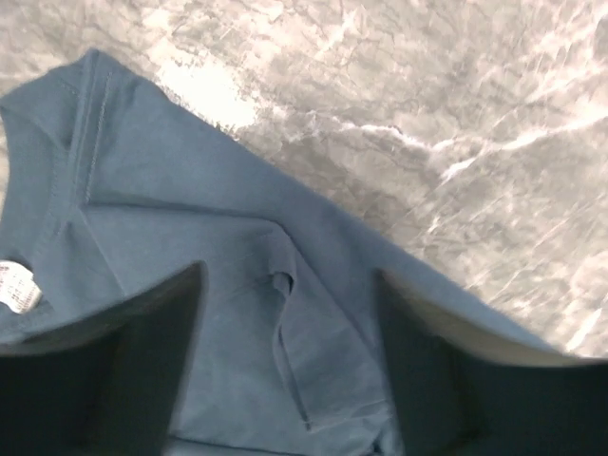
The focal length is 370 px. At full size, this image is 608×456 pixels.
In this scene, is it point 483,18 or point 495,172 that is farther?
point 495,172

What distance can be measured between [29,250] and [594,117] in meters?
0.317

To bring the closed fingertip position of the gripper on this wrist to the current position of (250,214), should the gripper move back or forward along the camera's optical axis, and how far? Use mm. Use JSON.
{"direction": "forward", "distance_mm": 51}

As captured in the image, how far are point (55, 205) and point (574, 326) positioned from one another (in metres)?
0.316

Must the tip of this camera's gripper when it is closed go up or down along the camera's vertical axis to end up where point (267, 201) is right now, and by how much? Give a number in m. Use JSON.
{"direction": "up", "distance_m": 0.033}

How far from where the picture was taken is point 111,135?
184mm

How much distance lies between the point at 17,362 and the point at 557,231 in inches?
10.12

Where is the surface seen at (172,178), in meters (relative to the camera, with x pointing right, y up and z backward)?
(-0.067, 0.027, -0.192)

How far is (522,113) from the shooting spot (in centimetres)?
20.2

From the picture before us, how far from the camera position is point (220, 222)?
20.0 centimetres

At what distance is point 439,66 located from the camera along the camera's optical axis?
19.2 cm

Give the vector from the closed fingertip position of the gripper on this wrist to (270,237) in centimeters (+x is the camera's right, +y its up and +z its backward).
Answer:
(-1.2, 1.4, -5.5)

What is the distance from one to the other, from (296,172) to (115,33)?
0.357 feet

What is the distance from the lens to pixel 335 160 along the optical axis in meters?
0.199

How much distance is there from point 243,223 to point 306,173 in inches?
1.70

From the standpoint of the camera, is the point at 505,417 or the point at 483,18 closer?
the point at 505,417

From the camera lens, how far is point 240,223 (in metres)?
0.201

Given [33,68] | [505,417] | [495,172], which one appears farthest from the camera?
[495,172]

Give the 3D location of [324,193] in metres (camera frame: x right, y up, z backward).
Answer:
(0.012, 0.020, -0.202)

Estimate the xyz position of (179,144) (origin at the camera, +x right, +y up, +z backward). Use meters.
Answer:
(-0.063, 0.044, -0.189)

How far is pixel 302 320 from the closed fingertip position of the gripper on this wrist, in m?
0.078

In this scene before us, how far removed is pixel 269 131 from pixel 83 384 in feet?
0.484

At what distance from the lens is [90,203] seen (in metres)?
0.191

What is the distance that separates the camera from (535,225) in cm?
21.9

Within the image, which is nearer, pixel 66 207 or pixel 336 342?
pixel 66 207

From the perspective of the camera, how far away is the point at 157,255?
20.1 centimetres

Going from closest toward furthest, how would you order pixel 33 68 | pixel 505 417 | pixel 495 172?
pixel 505 417, pixel 33 68, pixel 495 172
